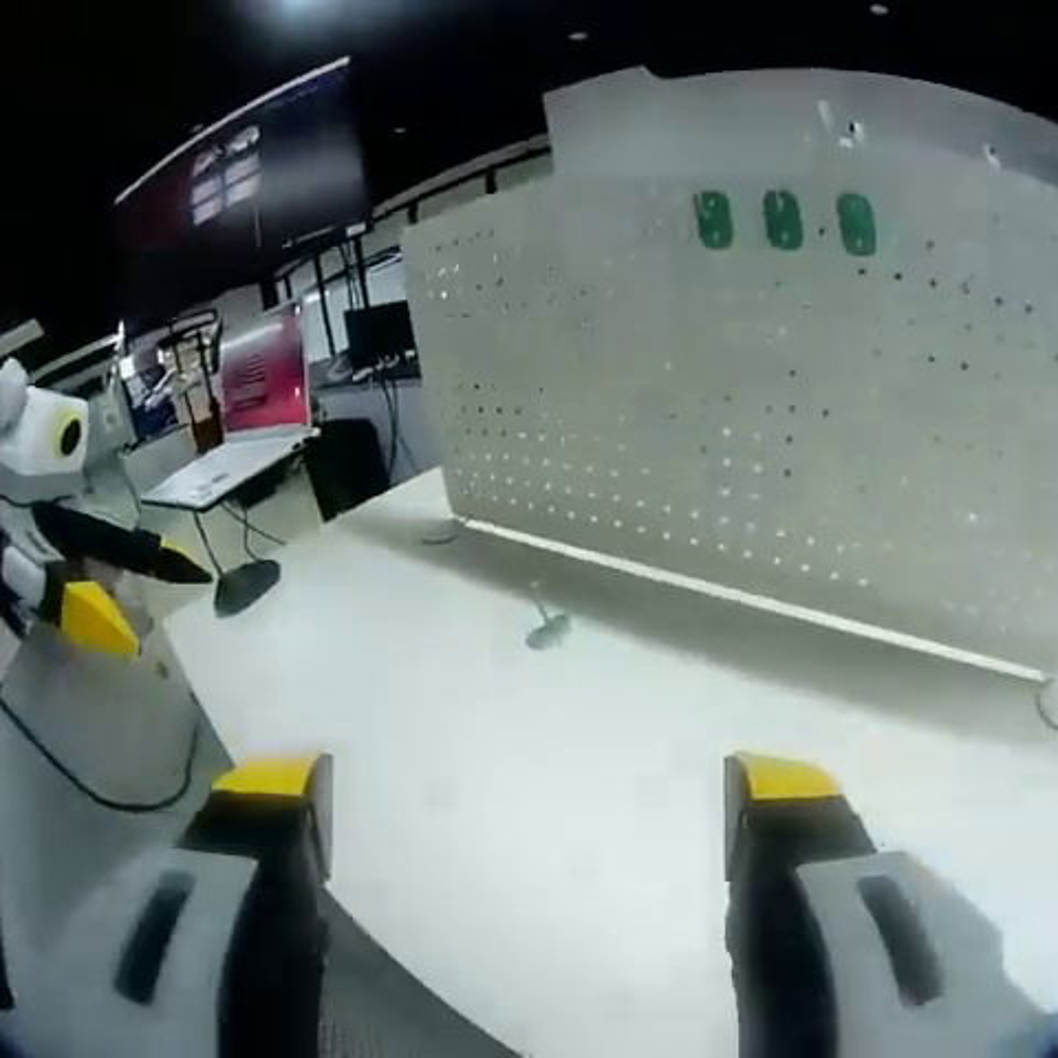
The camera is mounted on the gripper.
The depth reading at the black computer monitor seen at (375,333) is 2825 millimeters.
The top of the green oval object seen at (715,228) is 332 millimeters above the table.
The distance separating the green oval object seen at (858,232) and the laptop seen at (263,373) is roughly 907 millimeters.
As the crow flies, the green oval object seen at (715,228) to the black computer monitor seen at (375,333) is 3046 millimeters.
